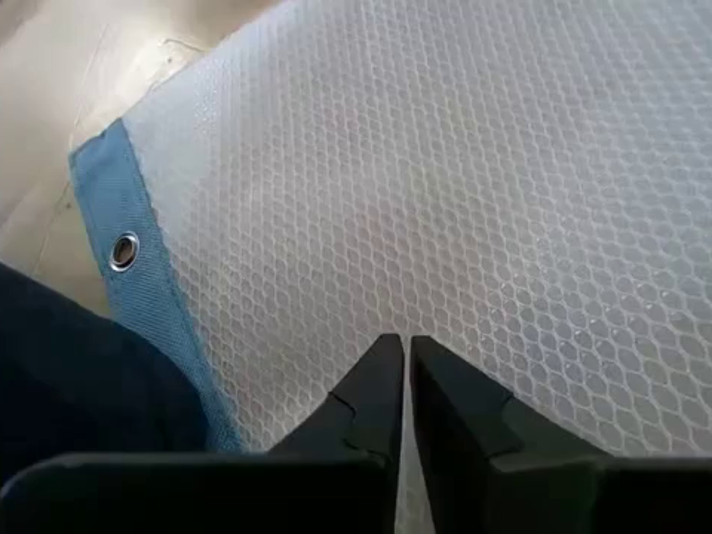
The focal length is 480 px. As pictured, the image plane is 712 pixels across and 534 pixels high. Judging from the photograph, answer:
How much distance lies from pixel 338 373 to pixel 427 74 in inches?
3.87

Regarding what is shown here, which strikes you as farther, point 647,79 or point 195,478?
point 647,79

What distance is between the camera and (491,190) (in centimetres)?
13.2

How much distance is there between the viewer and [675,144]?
4.76 inches

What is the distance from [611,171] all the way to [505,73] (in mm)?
47

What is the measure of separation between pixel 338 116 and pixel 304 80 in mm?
22

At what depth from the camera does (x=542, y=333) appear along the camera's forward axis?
11.4 cm

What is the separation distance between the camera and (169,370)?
0.135m

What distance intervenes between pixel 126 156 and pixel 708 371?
189mm

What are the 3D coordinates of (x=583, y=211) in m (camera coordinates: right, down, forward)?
(0.058, -0.014, 0.121)

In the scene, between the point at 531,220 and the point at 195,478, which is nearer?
the point at 195,478

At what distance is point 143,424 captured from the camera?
0.386 ft

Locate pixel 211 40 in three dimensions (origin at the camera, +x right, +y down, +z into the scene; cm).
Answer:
(-5.7, -8.9, 19.0)

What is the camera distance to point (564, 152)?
5.11 inches

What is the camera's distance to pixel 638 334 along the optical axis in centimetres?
10.8

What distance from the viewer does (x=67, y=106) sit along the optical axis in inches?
7.79

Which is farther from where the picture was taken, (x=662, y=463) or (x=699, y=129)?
(x=699, y=129)
